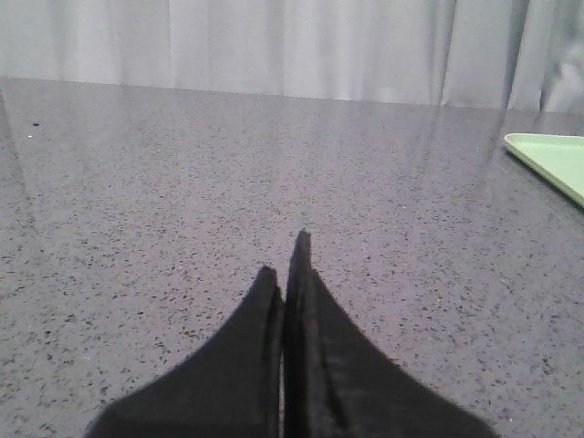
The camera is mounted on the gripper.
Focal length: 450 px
estimated depth of point (5, 356): 202 millimetres
point (442, 303) to point (287, 419) straight line: 184 millimetres
point (525, 364) vs point (287, 419) depth delta: 123 millimetres
